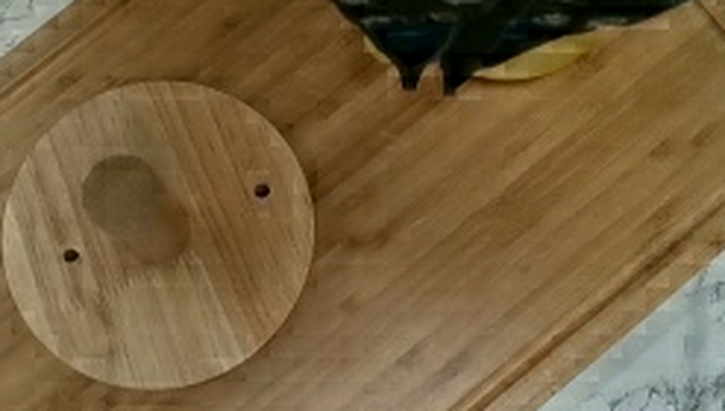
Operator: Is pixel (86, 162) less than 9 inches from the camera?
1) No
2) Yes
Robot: 1
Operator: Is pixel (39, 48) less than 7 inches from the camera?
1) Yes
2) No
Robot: 2
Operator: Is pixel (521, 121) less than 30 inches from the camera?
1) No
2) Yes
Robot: 2
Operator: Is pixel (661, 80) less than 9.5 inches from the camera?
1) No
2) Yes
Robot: 1
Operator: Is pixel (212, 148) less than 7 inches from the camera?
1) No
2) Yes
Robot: 1
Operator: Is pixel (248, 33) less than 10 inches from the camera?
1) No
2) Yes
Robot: 1
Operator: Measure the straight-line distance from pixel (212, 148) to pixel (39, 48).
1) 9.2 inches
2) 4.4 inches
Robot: 2
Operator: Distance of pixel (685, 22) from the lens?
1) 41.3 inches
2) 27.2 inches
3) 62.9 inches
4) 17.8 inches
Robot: 4
